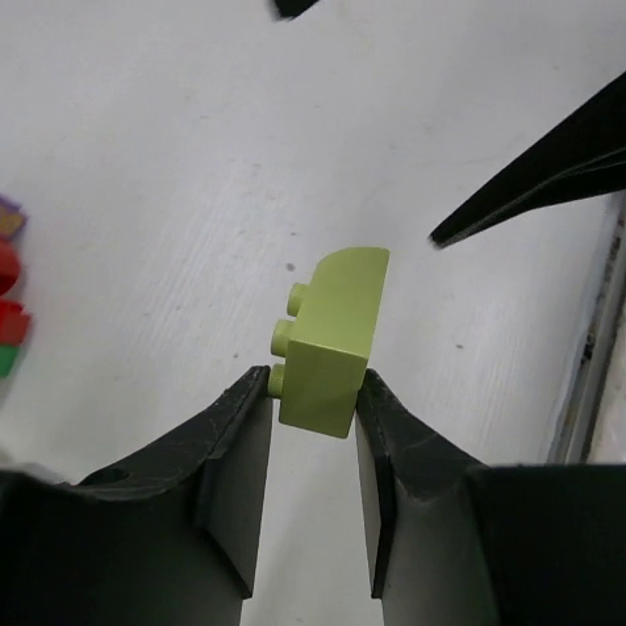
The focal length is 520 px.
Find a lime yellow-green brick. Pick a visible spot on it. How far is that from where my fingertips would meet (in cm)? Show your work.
Where the fingertips would meet: at (310, 379), depth ≈ 14.9 cm
Lime yellow-green brick: at (325, 345), depth ≈ 12.3 cm
Forward = object depth - fingertip depth = 12.3 - 14.9 = -2.6 cm
Right of the fingertips ≈ 0.4 cm
Down from the fingertips ≈ -1.1 cm
Straight-line distance = √(forward² + right² + down²) = √((-2.6)² + 0.4² + (-1.1)²) = 2.9 cm
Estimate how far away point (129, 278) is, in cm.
33.4
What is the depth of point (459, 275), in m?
0.371
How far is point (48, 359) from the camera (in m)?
0.315
